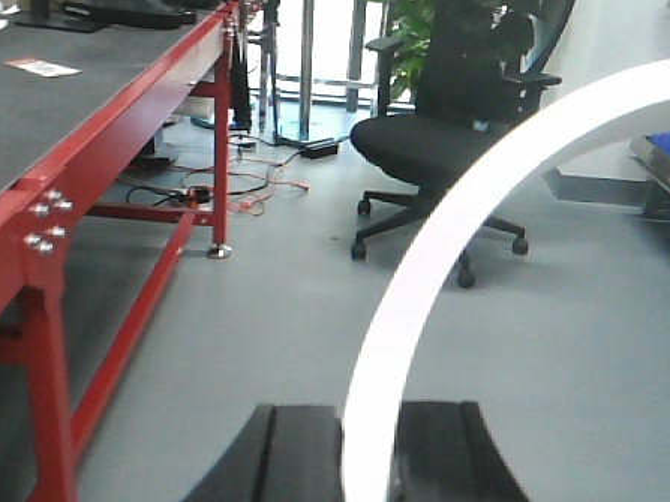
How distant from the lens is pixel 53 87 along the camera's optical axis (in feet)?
4.260

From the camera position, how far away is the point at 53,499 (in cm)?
111.7

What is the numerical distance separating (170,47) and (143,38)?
10.8cm

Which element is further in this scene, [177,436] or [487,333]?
[487,333]

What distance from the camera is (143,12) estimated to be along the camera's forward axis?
171.3 cm

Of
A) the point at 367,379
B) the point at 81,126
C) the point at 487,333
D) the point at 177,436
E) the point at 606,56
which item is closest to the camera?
the point at 367,379

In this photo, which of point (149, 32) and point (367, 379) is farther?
point (149, 32)

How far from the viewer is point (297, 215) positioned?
8.761 feet

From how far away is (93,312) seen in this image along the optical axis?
6.566 ft

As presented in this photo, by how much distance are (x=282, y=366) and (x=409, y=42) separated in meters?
1.777

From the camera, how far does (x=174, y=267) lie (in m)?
2.256

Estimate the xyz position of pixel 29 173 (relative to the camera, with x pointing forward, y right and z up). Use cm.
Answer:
(95.3, -38.7, 9.9)

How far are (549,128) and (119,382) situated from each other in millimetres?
1773

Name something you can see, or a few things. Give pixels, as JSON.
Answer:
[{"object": "white half-ring pvc pipe", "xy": [492, 168]}]

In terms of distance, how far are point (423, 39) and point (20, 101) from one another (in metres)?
2.185

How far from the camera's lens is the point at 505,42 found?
2.432 metres

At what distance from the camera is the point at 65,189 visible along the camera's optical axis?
3.206 feet

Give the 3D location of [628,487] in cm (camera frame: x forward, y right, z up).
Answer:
(160.6, 63.4, -51.2)
